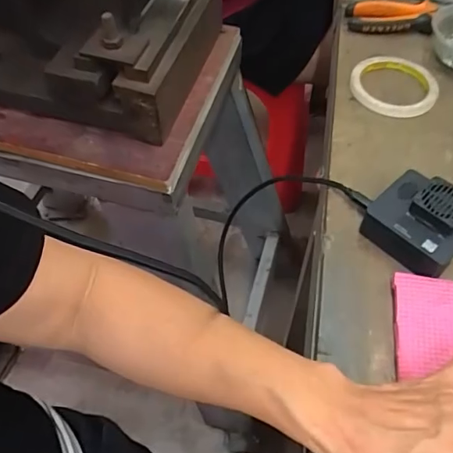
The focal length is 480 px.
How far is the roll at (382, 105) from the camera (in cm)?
55.1
